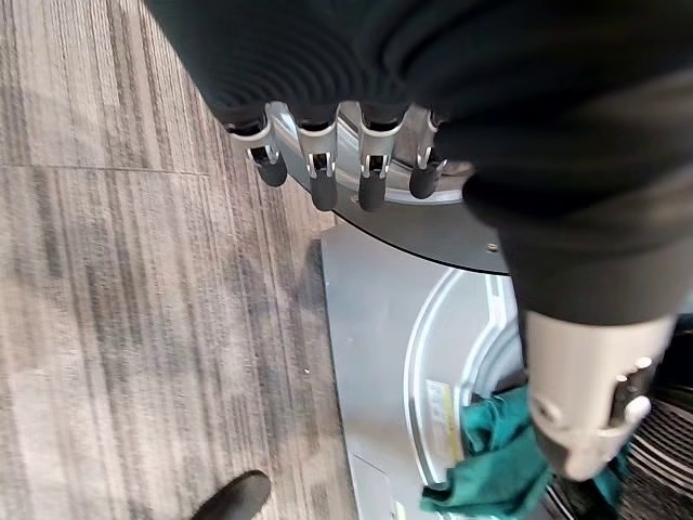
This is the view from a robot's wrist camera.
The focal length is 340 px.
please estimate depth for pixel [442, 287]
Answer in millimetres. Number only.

346

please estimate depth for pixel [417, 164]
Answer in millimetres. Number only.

148

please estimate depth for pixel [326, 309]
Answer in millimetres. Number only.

542

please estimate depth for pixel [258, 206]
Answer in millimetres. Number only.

490

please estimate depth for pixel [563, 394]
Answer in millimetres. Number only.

75

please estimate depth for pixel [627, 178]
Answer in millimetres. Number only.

48

